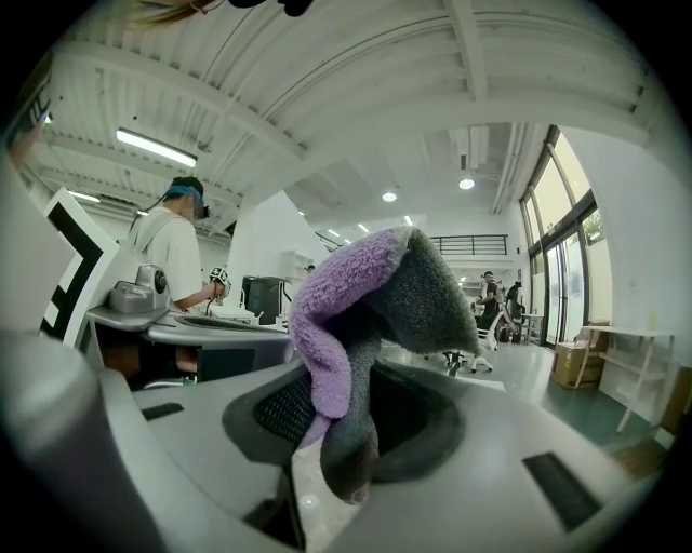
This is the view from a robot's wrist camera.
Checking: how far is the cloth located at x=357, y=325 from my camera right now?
about 10 centimetres
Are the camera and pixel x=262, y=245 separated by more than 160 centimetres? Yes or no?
yes
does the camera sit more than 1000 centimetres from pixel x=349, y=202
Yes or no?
no
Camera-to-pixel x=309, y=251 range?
about 467 centimetres
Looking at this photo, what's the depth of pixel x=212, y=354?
about 7 centimetres
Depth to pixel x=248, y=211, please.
about 271 centimetres
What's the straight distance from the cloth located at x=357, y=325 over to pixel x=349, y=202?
about 657 centimetres
